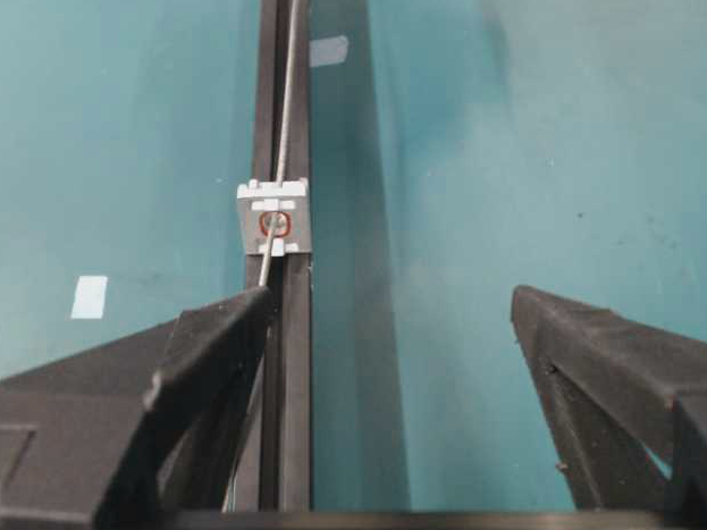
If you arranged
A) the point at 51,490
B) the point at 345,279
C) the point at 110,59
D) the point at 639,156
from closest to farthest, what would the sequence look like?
the point at 51,490, the point at 345,279, the point at 639,156, the point at 110,59

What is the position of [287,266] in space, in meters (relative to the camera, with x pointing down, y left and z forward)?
(0.000, 0.020, 0.222)

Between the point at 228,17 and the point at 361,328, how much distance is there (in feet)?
0.597

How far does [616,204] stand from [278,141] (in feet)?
0.435

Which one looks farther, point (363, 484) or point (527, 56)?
point (527, 56)

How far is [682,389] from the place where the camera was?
0.085 metres

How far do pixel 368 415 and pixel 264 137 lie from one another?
100 mm

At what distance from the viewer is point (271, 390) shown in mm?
202

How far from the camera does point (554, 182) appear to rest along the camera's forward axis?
292 mm

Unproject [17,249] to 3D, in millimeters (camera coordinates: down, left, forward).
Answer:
(-6, 123, 270)

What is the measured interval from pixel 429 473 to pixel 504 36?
21.5 centimetres

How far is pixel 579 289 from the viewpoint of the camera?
0.861ft

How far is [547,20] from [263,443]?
0.845 ft

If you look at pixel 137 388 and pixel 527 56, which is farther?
pixel 527 56

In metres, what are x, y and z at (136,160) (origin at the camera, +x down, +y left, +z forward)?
(-0.042, 0.087, 0.297)

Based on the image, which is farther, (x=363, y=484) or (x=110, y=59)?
(x=110, y=59)

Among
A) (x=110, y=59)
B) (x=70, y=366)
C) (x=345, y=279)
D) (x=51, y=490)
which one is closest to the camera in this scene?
(x=51, y=490)

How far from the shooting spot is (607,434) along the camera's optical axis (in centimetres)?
11.8

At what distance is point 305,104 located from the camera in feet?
0.863

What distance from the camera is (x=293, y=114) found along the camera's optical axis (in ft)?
0.858

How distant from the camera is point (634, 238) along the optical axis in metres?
0.276

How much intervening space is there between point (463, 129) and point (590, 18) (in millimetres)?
102

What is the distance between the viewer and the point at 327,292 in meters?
0.261
